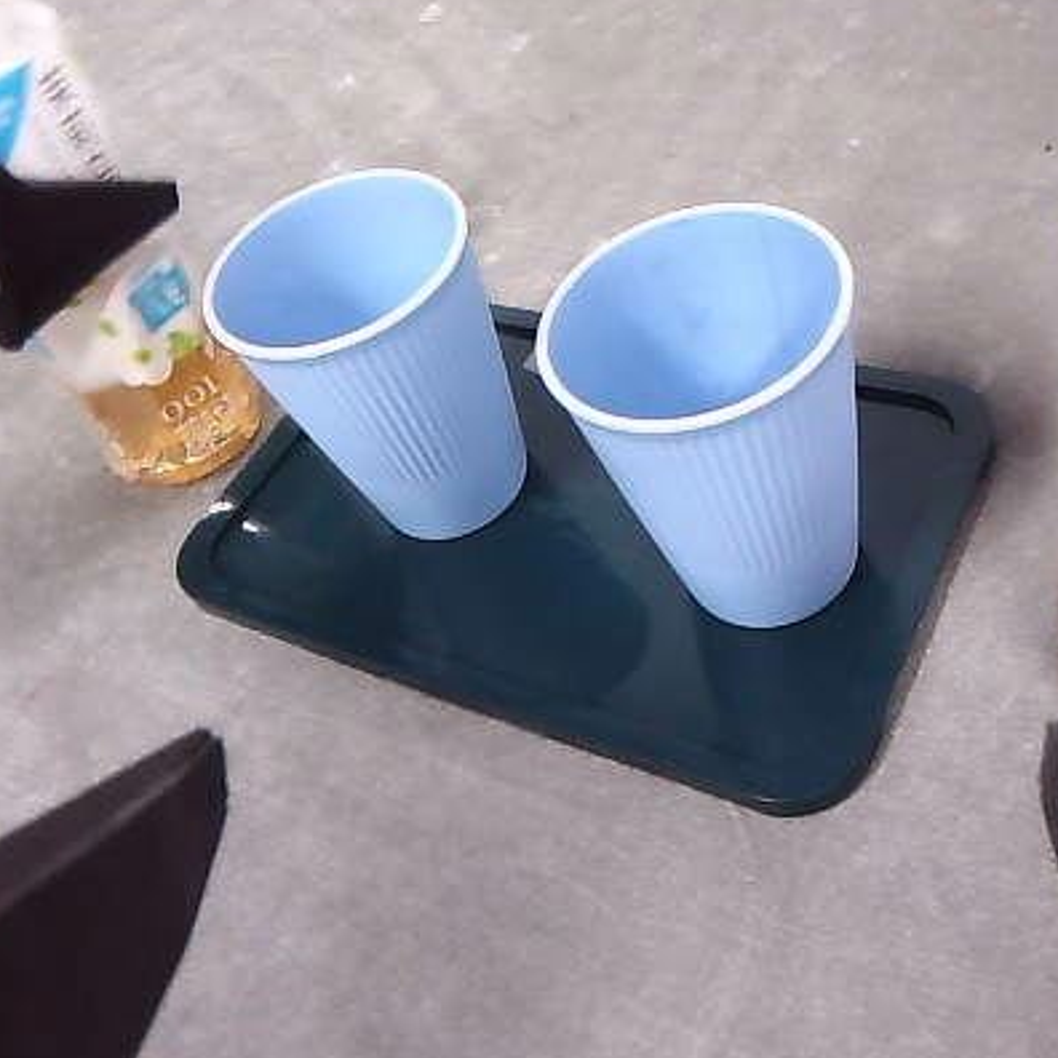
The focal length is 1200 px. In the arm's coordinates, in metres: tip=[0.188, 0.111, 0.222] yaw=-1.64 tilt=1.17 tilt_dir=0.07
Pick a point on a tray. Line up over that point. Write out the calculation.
Tray: pixel (639, 693)
Going straight down, the gripper lands: below the picture
Gap right in the picture ~ -0.057 m
Gap up in the picture ~ 0.139 m
Picture right, in the arm's axes = (cos(yaw), sin(yaw)) = (cos(-1.64), sin(-1.64)) = (-0.069, -0.998)
Picture up, in the arm's axes = (-sin(yaw), cos(yaw)) = (0.998, -0.069)
Move = gap right * picture right + gap up * picture up = -0.057 * (-0.069, -0.998) + 0.139 * (0.998, -0.069) = (0.143, 0.047) m
Target = tip + move = (0.188, 0.111) + (0.143, 0.047) = (0.331, 0.158) m
Distance to move = sqrt(0.143**2 + 0.047**2) = 0.151 m
Lined up before the move (within 0.02 m)? 0.151 >= 0.02, so no
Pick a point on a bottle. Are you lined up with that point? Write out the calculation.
Bottle: pixel (161, 399)
Going straight down, the gripper lands: below the picture
Gap right in the picture ~ -0.224 m
Gap up in the picture ~ 0.265 m
Picture right, in the arm's axes = (cos(yaw), sin(yaw)) = (cos(-1.64), sin(-1.64)) = (-0.069, -0.998)
Picture up, in the arm's axes = (-sin(yaw), cos(yaw)) = (0.998, -0.069)
Move = gap right * picture right + gap up * picture up = -0.224 * (-0.069, -0.998) + 0.265 * (0.998, -0.069) = (0.280, 0.205) m
Target = tip + move = (0.188, 0.111) + (0.280, 0.205) = (0.468, 0.316) m
Distance to move = sqrt(0.280**2 + 0.205**2) = 0.347 m
Lined up (within 0.02 m)? 0.347 >= 0.02, so no
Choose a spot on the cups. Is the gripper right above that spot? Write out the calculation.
Cups: pixel (359, 348)
Going straight down, the gripper lands: below the picture
Gap right in the picture ~ -0.108 m
Gap up in the picture ~ 0.197 m
Picture right, in the arm's axes = (cos(yaw), sin(yaw)) = (cos(-1.64), sin(-1.64)) = (-0.069, -0.998)
Picture up, in the arm's axes = (-sin(yaw), cos(yaw)) = (0.998, -0.069)
Move = gap right * picture right + gap up * picture up = -0.108 * (-0.069, -0.998) + 0.197 * (0.998, -0.069) = (0.204, 0.094) m
Target = tip + move = (0.188, 0.111) + (0.204, 0.094) = (0.392, 0.205) m
Distance to move = sqrt(0.204**2 + 0.094**2) = 0.225 m
Lined up (within 0.02 m)? 0.225 >= 0.02, so no
